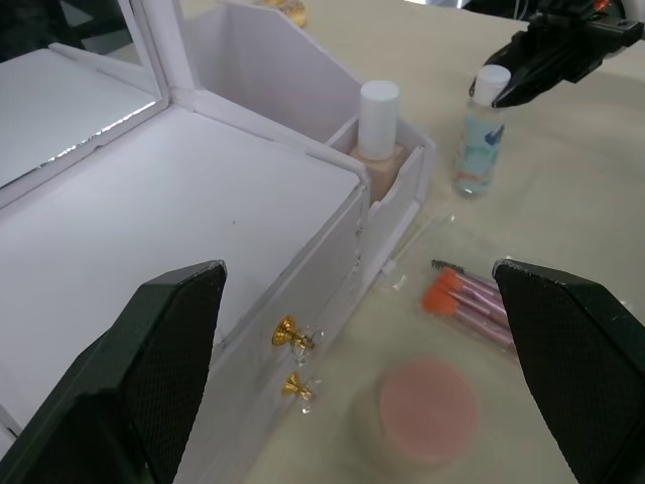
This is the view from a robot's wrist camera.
Query: what depth is point (606, 451) at
I need it in cm. Format: JSON
Result: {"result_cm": 6.2}
Query: How far is point (71, 82) from me, looking through this camera (cm)? Format: JSON
Result: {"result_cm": 23.3}
Query: What's the depth to point (516, 200) (cm)? Format: JSON
Result: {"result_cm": 34.1}
Query: Which is more close to camera, point (263, 444) or point (459, 166)? Format: JSON
Result: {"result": "point (263, 444)"}
